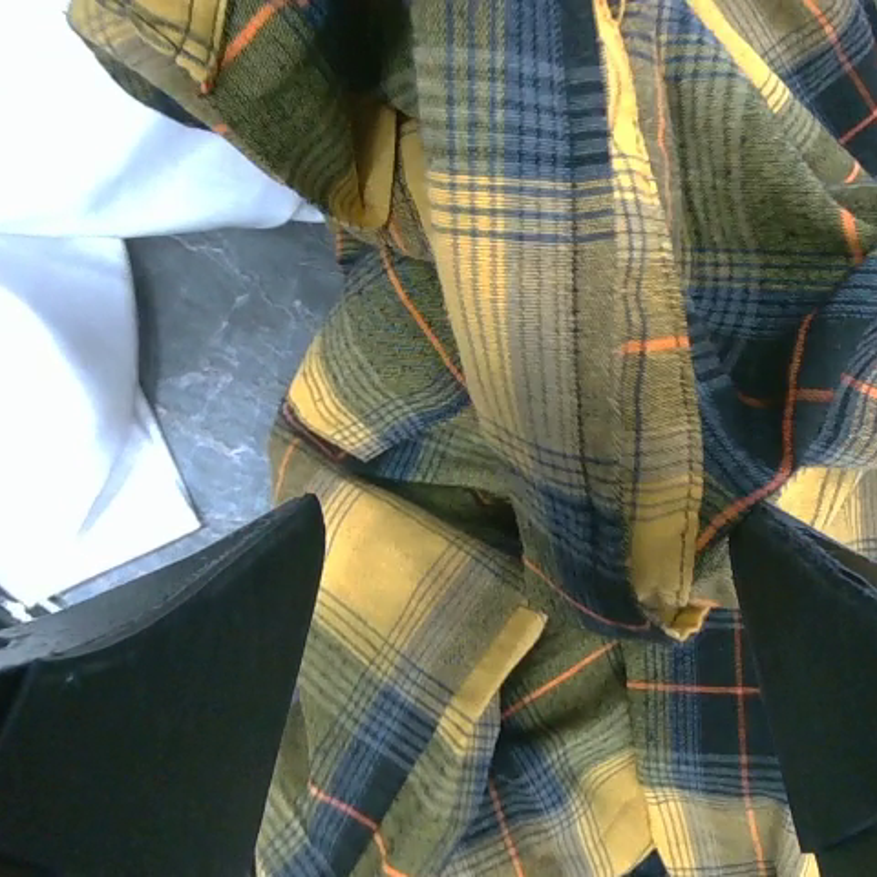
How much reach is still needed along the approach axis to get level with the plaid cloth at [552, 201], in millimetres?
16 millimeters
Is the pointing axis of your fingers within 40 millimeters of the plaid cloth?
(A) Yes (B) No
B
